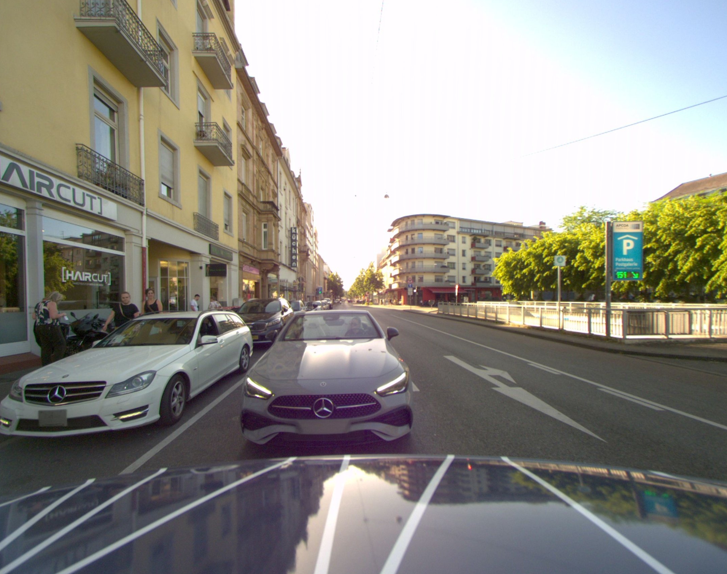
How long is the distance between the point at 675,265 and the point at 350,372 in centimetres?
2494

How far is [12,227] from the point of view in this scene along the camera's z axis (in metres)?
6.22

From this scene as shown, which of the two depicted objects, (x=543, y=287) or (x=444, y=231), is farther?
(x=444, y=231)

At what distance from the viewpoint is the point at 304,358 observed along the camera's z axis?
3.82 metres

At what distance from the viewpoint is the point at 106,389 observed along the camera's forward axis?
320 centimetres

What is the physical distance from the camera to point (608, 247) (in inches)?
424

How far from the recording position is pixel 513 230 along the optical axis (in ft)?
242

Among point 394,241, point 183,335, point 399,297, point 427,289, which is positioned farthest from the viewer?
point 394,241

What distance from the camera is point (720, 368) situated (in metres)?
7.65

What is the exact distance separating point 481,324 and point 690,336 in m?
8.70

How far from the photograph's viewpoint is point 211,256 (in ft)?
48.9

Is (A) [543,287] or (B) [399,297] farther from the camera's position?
(B) [399,297]

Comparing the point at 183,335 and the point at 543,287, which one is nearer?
the point at 183,335

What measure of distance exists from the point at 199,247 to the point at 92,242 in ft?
13.0

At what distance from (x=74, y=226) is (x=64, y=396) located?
674 cm

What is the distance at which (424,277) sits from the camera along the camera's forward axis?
204ft

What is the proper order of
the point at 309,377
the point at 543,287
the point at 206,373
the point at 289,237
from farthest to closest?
the point at 289,237 > the point at 543,287 > the point at 206,373 > the point at 309,377

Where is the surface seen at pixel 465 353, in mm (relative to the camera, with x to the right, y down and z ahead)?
(2975, 1980, 9103)

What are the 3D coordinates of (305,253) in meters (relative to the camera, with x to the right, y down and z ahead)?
(-8.81, -4.94, 45.76)

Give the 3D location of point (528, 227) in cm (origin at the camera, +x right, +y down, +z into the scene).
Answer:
(3883, -1399, 7577)

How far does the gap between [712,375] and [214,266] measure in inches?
659

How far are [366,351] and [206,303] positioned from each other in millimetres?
12723

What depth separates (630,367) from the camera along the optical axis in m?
7.85
